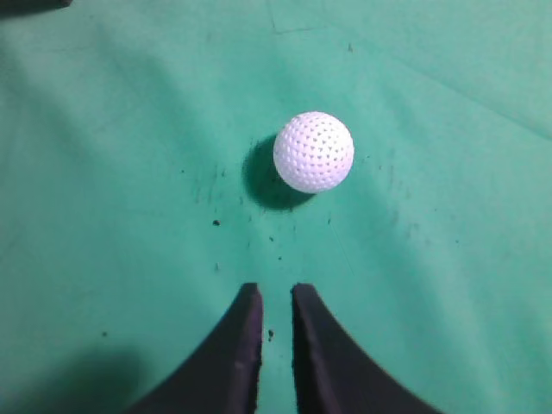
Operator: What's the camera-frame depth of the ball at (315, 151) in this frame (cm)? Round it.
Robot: Its depth is about 20 cm.
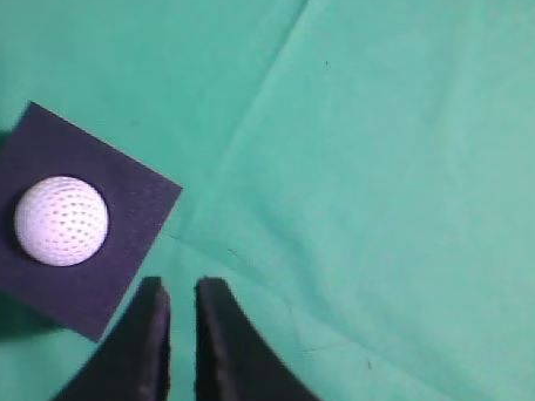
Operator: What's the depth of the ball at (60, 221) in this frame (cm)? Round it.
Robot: Its depth is about 25 cm.
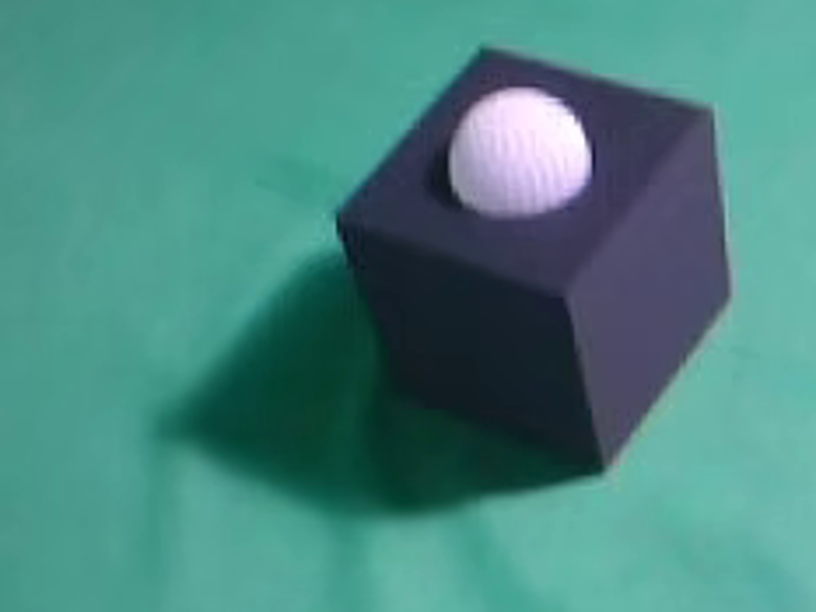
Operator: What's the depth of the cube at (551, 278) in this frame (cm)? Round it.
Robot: Its depth is about 45 cm.
